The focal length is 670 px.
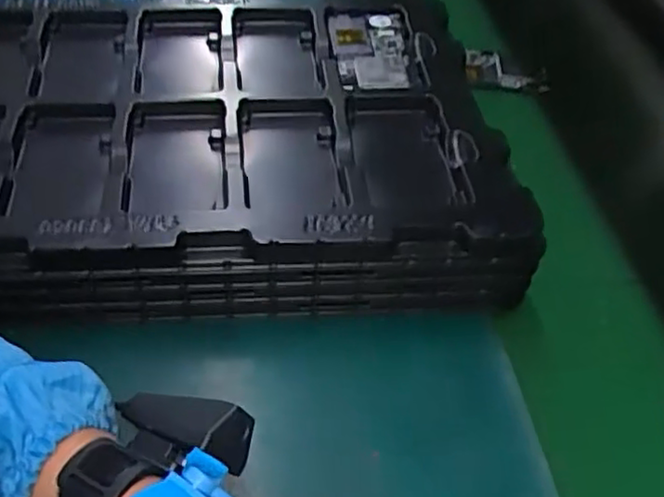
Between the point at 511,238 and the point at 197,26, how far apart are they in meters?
0.343

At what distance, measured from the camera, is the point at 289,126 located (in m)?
0.542

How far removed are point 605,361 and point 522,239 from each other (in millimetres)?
158

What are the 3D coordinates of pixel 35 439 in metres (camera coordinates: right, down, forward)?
(-0.139, 0.090, 0.291)

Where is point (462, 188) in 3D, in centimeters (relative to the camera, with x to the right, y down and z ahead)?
(8.9, -4.0, 49.2)

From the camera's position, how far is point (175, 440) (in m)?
0.307

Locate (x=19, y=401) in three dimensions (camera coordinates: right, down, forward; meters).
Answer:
(-0.148, 0.072, 0.295)

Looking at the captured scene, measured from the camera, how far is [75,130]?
510 mm

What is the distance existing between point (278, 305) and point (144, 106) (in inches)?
7.63

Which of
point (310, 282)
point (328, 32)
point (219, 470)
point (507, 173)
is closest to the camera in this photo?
point (219, 470)

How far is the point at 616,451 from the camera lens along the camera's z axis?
551 mm

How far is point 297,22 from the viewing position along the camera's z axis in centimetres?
62.3

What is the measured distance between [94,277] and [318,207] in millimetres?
153

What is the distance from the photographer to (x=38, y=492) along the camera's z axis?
284 mm

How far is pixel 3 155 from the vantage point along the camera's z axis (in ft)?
1.550

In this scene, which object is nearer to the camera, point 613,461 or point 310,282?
point 310,282

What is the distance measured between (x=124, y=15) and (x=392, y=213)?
312 mm

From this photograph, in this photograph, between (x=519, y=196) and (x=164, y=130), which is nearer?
(x=519, y=196)

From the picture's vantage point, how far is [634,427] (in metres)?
0.551

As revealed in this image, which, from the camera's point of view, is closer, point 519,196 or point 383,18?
point 519,196

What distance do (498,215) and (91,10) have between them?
15.65 inches

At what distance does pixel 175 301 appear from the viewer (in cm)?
44.3

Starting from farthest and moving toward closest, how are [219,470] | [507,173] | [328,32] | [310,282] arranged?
[328,32] > [507,173] > [310,282] > [219,470]
